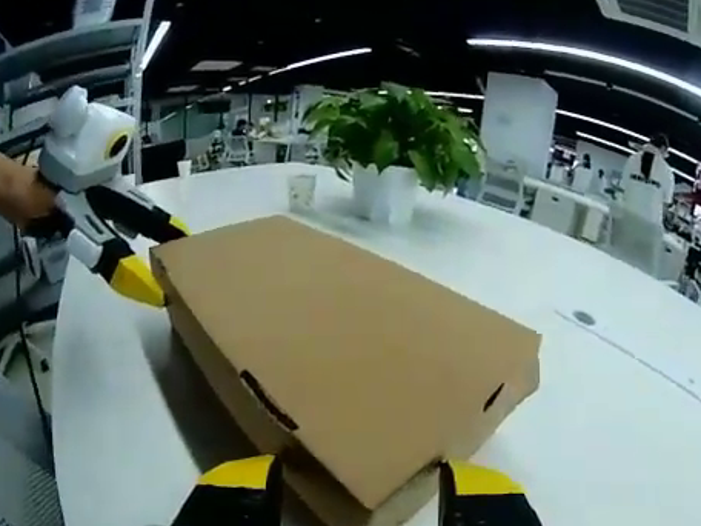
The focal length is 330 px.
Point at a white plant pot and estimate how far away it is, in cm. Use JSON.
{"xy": [386, 196], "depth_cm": 63.9}
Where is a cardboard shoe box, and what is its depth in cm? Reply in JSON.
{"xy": [355, 368], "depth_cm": 13.7}
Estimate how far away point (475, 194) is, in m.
3.211
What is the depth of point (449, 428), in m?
0.111
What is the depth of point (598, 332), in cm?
36.2
